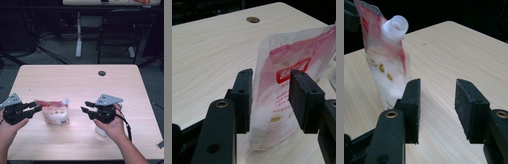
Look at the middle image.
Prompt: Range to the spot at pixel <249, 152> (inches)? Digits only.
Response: 9.1

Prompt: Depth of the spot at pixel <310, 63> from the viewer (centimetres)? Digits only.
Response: 13.0

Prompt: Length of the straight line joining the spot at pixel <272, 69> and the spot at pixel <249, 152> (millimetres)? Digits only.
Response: 176

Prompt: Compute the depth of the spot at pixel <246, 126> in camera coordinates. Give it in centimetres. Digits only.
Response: 8.8

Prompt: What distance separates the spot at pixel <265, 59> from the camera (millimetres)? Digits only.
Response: 98

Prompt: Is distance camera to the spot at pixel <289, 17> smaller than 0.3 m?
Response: No.

